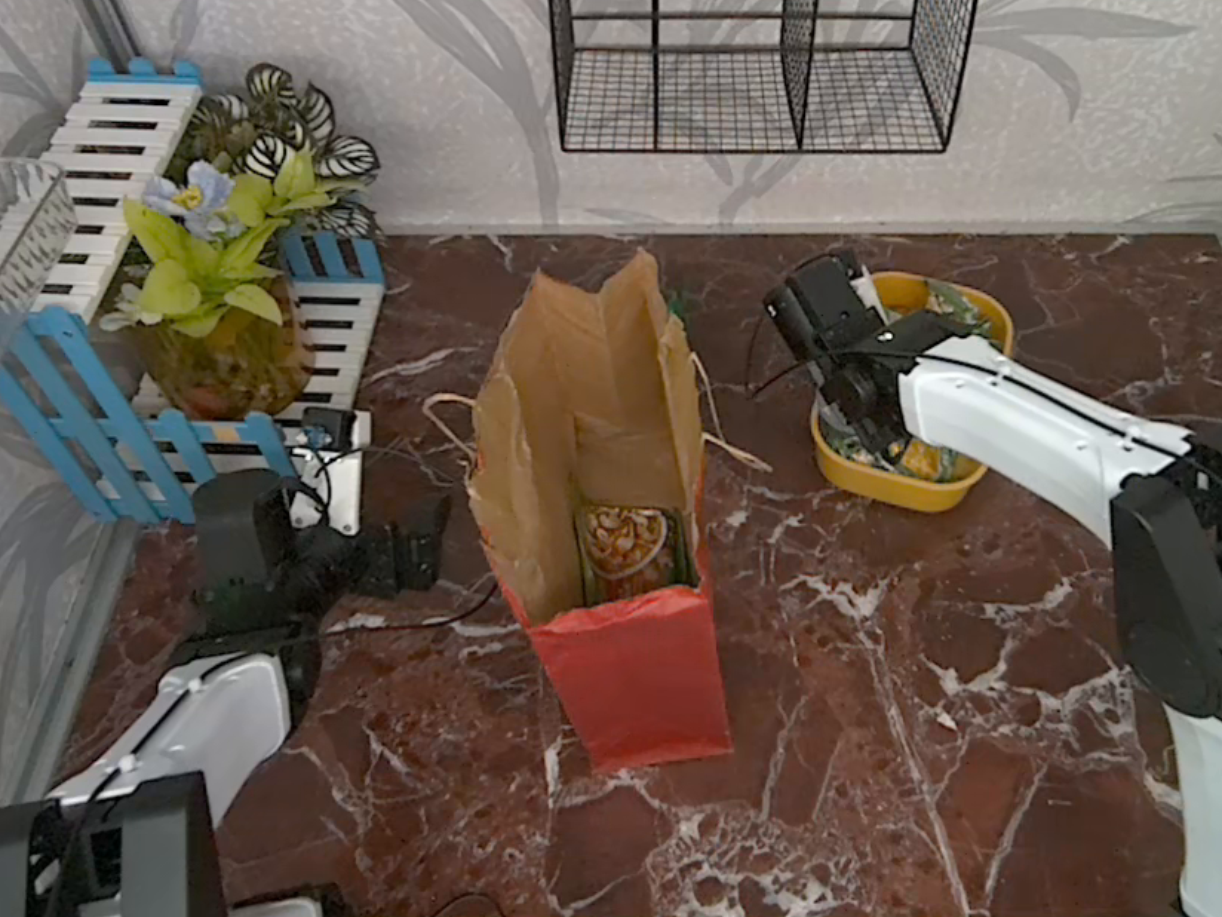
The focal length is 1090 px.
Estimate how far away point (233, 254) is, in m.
0.887
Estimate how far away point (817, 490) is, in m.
1.026
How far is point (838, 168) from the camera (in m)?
1.221
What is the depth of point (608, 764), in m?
0.856
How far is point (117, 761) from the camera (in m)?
0.507
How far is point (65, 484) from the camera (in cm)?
95.8
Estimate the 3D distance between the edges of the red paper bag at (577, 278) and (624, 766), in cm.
37.5
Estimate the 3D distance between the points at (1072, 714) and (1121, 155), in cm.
62.6
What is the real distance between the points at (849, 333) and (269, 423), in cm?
46.5
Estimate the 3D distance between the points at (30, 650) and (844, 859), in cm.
70.8
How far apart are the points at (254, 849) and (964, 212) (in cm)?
94.9
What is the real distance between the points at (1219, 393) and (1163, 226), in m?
0.255
